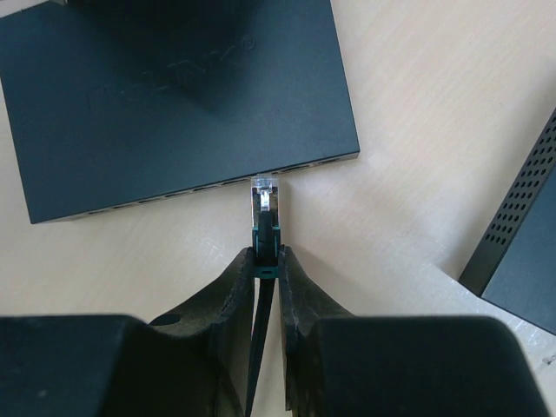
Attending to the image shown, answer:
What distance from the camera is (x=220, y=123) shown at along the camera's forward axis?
143mm

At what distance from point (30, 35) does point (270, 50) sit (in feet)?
0.378

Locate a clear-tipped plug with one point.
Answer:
(265, 204)

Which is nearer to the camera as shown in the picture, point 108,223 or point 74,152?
point 74,152

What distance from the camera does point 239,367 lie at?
88mm

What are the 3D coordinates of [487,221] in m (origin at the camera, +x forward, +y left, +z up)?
(0.148, -0.091, -0.004)

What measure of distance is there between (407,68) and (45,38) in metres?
0.166

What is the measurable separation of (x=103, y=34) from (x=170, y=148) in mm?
60

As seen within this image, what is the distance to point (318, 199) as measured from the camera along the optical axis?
162 mm

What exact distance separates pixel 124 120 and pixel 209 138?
0.041 m

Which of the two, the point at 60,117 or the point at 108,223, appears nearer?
the point at 60,117

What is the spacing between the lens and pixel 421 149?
0.152 m

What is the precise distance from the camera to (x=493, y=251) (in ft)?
0.431

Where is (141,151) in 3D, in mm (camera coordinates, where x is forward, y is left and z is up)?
(150, 61, 26)

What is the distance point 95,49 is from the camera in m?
0.152

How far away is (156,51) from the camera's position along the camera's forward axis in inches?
5.77

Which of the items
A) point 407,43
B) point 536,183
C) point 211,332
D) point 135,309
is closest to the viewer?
point 211,332

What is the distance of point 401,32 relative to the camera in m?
0.152
